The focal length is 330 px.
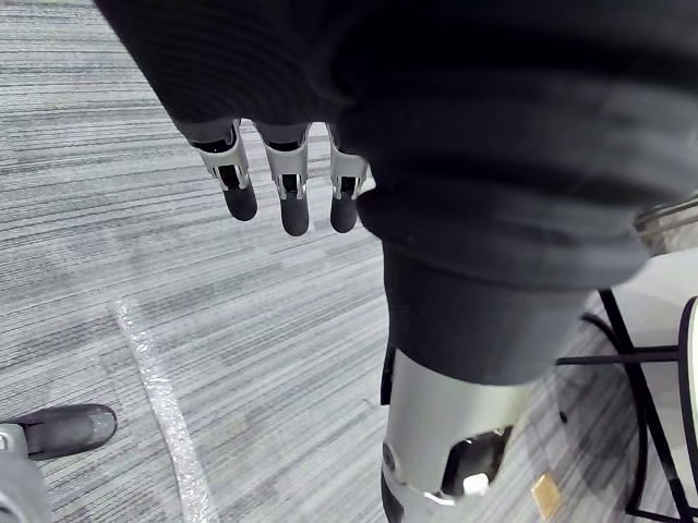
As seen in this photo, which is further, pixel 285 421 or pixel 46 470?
pixel 285 421

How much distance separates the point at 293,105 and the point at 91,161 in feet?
2.183

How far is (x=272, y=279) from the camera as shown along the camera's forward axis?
2.180 ft

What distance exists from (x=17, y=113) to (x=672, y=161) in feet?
2.577

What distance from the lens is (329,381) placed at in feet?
2.249

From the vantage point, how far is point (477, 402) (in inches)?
2.60

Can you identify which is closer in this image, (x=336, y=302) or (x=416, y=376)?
(x=416, y=376)

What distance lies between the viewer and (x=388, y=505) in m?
0.093

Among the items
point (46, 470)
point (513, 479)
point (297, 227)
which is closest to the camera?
point (297, 227)

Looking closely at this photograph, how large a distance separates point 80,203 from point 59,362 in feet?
0.817

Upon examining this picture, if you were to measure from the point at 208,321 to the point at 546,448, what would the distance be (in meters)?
1.065

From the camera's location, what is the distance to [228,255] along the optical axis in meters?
0.630

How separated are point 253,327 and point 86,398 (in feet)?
0.846

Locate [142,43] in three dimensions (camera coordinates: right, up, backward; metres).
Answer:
(-0.039, 0.043, -0.061)

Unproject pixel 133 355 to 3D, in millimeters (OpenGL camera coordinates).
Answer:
(-351, -130, -526)

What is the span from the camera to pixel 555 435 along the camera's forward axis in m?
1.065

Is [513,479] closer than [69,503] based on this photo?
No

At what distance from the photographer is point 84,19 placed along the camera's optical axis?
23.47 inches

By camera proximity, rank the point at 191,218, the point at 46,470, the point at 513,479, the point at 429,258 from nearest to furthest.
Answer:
the point at 429,258, the point at 46,470, the point at 191,218, the point at 513,479

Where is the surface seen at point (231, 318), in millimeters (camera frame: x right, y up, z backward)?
(-228, -83, -610)

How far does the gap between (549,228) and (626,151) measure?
0.013 m

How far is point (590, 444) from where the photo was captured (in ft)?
3.810

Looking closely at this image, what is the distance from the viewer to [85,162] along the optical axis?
551mm
